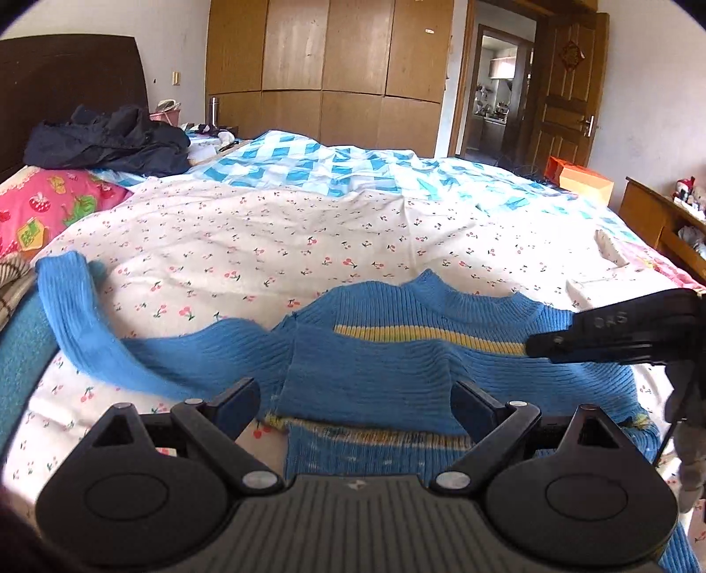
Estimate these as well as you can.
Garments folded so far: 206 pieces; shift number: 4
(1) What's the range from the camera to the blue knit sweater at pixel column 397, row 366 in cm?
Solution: 25.6 cm
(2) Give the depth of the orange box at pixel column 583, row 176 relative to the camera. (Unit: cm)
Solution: 98.0 cm
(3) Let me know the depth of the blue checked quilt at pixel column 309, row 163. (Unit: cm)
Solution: 82.5 cm
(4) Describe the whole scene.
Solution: A blue ribbed knit sweater with a yellowish stripe lies on a flower-print sheet, with a black two-fingered gripper in the foreground and another dark gripper arm reaching in from the right. A blue and white checked cover, a dark bundle of fabric and an orange box are further back on the bed. Wooden cupboards and a doorway leading to another room are in the background.
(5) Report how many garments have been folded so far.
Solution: 206 pieces
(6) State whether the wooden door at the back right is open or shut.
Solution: Wide open
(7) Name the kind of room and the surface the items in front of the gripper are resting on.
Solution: It is a bedroom, and the items are lying on a bed covered with a white sheet printed with small red flowers.
